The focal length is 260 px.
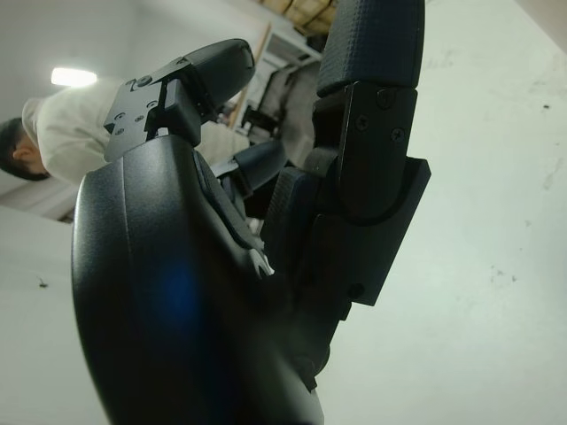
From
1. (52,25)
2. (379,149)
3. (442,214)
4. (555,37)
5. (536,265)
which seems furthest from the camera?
(52,25)

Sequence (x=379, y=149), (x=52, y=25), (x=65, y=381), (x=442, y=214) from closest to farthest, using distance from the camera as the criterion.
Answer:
1. (x=379, y=149)
2. (x=442, y=214)
3. (x=65, y=381)
4. (x=52, y=25)

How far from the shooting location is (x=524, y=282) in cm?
15.0

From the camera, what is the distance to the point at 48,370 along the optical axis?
844mm

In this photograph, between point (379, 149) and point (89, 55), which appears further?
point (89, 55)

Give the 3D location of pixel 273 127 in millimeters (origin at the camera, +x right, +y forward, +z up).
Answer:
(-27, 2204, 650)

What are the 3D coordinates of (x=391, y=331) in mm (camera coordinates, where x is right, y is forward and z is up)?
(95, 219, -105)

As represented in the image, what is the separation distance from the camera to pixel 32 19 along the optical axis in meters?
1.567

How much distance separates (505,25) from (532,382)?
266 millimetres

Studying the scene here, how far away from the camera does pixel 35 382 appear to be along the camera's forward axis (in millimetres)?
797

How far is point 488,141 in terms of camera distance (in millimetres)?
199

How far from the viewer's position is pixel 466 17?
0.851 feet

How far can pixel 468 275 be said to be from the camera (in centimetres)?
18.0

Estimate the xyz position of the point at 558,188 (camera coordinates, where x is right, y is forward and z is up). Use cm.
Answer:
(16.4, 14.9, 1.0)

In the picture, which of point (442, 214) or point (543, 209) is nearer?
point (543, 209)

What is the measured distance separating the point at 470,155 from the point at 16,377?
1.248 metres

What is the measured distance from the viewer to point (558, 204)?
14.7 centimetres

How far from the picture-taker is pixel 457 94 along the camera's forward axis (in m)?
0.241

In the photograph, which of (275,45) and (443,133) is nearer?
(443,133)

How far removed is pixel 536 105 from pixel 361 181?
7.75 inches

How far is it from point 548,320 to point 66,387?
1.216 m

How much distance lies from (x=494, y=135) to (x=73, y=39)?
243.5 centimetres

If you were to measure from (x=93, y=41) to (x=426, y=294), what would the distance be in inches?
97.17
